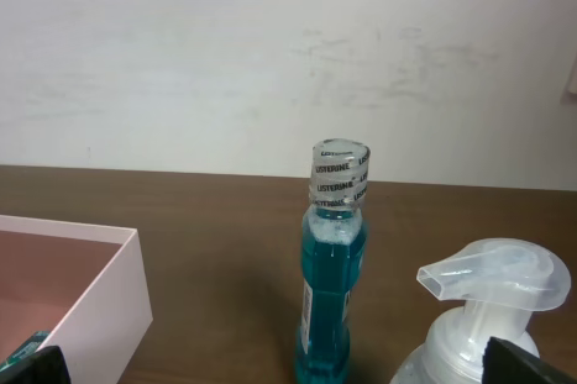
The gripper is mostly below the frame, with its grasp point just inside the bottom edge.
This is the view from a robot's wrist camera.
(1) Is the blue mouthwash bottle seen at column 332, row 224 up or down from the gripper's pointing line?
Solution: down
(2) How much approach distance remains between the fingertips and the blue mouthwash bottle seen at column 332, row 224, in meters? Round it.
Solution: 0.12
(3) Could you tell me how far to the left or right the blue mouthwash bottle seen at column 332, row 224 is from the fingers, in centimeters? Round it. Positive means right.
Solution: 4
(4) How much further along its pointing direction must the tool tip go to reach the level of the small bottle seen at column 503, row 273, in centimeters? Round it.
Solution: 5
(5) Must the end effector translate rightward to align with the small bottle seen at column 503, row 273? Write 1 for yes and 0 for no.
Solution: 1
